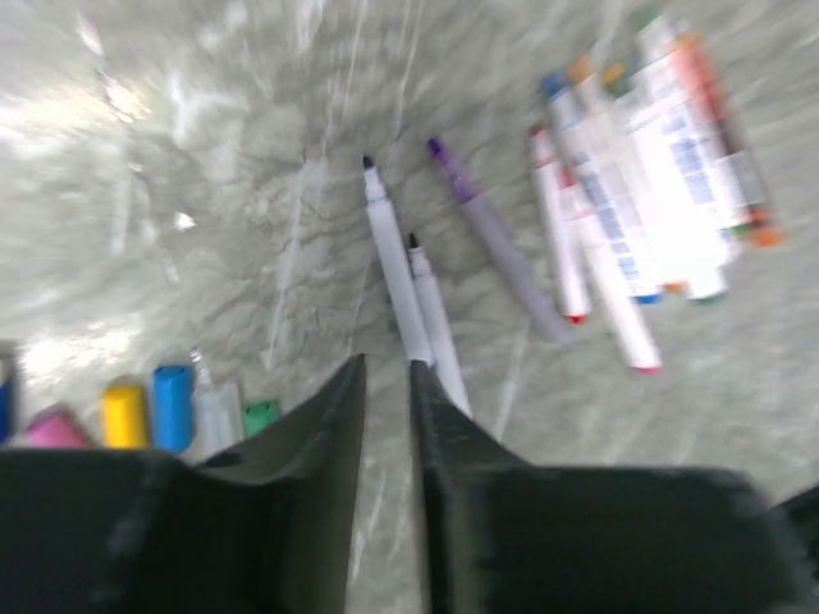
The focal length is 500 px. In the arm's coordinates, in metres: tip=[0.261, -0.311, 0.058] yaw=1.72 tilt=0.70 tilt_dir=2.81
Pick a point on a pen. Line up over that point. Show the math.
Pen: pixel (379, 205)
Spot straight below the gripper: (348, 324)
Gap right in the image: about 0.012 m
Gap up in the image: about 0.045 m
Image right, in the arm's axes = (cos(yaw), sin(yaw)) = (cos(1.72), sin(1.72)) = (-0.149, 0.989)
Image up, in the arm's axes = (-sin(yaw), cos(yaw)) = (-0.989, -0.149)
Move = gap right * image right + gap up * image up = 0.012 * (-0.149, 0.989) + 0.045 * (-0.989, -0.149) = (-0.046, 0.005) m
Target = tip + move = (0.261, -0.311) + (-0.046, 0.005) = (0.215, -0.306) m
Length of the move = sqrt((-0.046)^2 + 0.005^2) = 0.046 m
Lined up before the move (within 0.02 m)? 0.046 >= 0.02, so no
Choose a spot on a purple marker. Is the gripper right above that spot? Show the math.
Purple marker: pixel (479, 211)
Spot straight below the gripper: (348, 324)
Gap right in the image: about 0.048 m
Gap up in the image: about 0.042 m
Image right, in the arm's axes = (cos(yaw), sin(yaw)) = (cos(1.72), sin(1.72)) = (-0.149, 0.989)
Image up, in the arm's axes = (-sin(yaw), cos(yaw)) = (-0.989, -0.149)
Move = gap right * image right + gap up * image up = 0.048 * (-0.149, 0.989) + 0.042 * (-0.989, -0.149) = (-0.049, 0.041) m
Target = tip + move = (0.261, -0.311) + (-0.049, 0.041) = (0.212, -0.270) m
Length of the move = sqrt((-0.049)^2 + 0.041^2) = 0.064 m
Lined up (within 0.02 m)? 0.064 >= 0.02, so no
